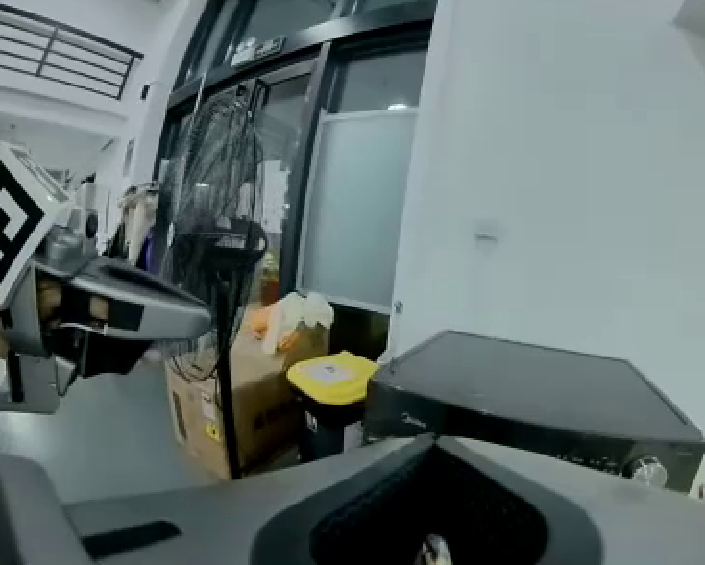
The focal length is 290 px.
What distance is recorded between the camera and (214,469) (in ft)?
4.021

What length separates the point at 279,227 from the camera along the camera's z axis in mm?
2162

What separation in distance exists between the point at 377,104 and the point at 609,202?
1.555 m

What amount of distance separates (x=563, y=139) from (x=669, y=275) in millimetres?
671

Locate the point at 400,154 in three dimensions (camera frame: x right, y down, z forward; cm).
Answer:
(25.4, -75.5, 163.4)

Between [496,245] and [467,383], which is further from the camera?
[496,245]

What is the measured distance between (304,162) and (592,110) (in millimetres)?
1697

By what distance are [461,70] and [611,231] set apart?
957mm

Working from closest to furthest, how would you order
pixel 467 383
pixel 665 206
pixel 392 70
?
pixel 467 383 → pixel 665 206 → pixel 392 70

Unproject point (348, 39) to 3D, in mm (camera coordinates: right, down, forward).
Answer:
(-128, -1702, 1773)

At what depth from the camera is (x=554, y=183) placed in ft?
2.941

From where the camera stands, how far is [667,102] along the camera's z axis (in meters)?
0.597

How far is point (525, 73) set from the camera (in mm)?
929

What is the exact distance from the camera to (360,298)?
6.003 feet

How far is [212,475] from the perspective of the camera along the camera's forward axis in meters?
1.220

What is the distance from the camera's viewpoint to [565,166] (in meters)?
0.866

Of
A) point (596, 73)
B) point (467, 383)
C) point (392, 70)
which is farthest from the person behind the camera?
point (392, 70)

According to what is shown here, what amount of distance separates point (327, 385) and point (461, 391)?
75.4 cm

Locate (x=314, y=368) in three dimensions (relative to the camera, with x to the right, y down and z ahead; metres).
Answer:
(-0.175, 0.366, 1.260)

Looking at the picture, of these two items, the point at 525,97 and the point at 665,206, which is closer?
the point at 665,206

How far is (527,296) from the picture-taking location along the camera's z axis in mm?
971

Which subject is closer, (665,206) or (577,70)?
(665,206)

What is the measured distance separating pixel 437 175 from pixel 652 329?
3.533 feet
